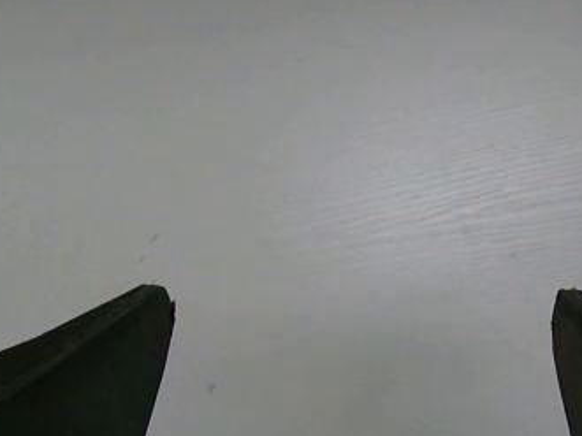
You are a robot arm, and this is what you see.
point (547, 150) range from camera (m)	0.43
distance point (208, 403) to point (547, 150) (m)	0.27
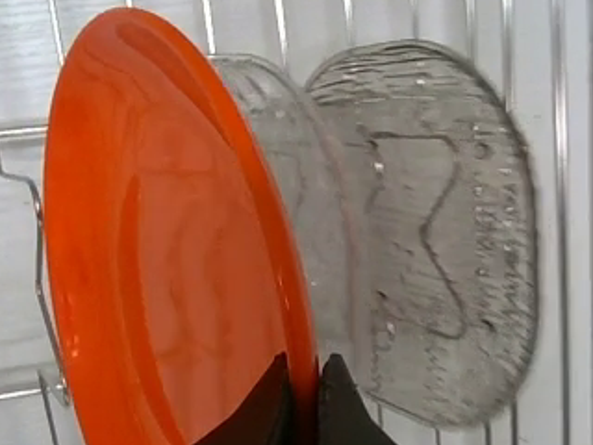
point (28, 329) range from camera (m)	0.33
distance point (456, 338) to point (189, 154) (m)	0.15
